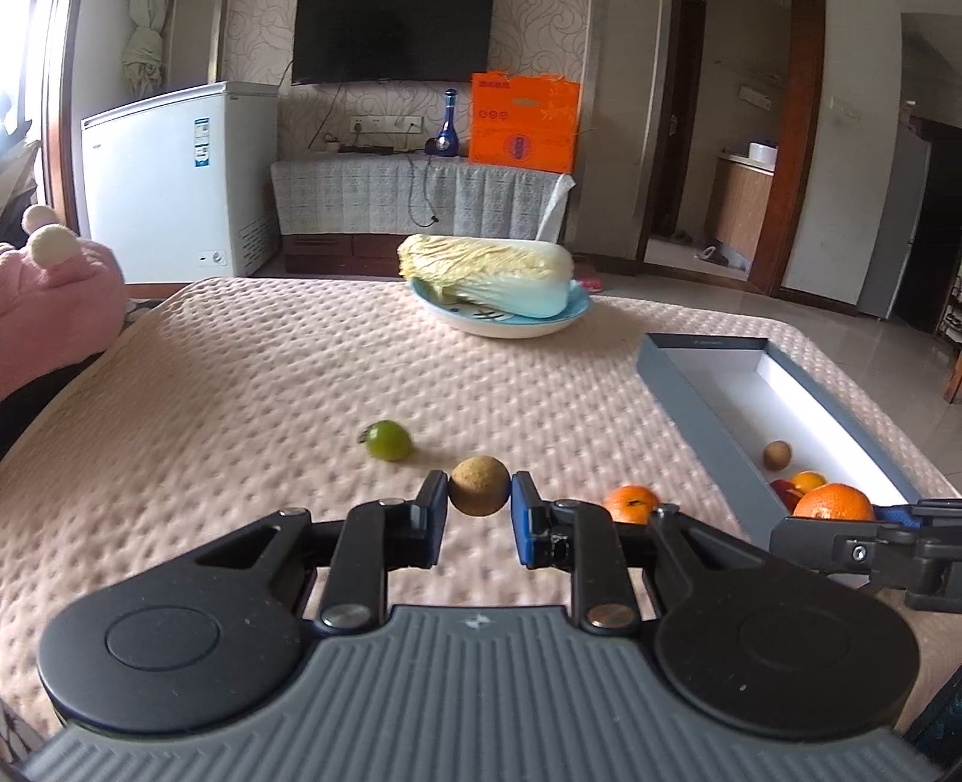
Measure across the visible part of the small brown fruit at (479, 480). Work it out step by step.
Real size: about 2.1 cm
Opposite edges: (479, 456), (479, 516)
Size in pixels = 516 - 456 = 60 px
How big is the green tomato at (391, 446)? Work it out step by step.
Real size: about 3.0 cm
Opposite edges: (373, 423), (401, 459)
Size in pixels = sqrt((401 - 373)^2 + (459 - 423)^2) = 46 px
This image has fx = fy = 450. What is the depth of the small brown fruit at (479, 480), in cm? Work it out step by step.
Distance from the camera = focal length * real size / size in pixels = 450 * 2.1 / 60 = 15.8 cm
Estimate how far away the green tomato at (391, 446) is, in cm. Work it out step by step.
Distance from the camera = focal length * real size / size in pixels = 450 * 3.0 / 46 = 29.3 cm
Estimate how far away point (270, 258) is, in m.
1.912
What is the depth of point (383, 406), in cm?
34.7
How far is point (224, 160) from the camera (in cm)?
133.2
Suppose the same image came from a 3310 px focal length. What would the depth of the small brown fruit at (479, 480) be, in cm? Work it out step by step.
Distance from the camera = focal length * real size / size in pixels = 3310 * 2.1 / 60 = 115.8 cm
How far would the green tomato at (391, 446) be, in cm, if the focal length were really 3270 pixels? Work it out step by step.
Distance from the camera = focal length * real size / size in pixels = 3270 * 3.0 / 46 = 213.3 cm
